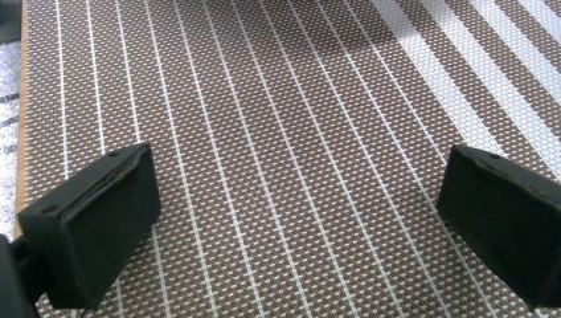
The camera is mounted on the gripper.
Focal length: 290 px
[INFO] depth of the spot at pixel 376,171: 10.1 cm
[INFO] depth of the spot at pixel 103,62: 11.7 cm
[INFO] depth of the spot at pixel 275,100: 11.2 cm
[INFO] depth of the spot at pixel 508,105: 11.3 cm
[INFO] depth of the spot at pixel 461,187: 7.7 cm
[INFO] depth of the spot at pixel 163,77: 11.5 cm
